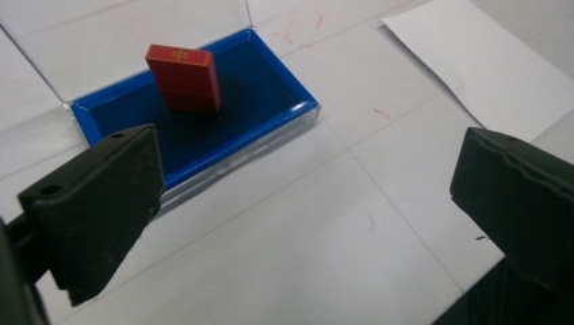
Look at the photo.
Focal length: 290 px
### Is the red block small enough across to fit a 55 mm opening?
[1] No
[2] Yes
[2]

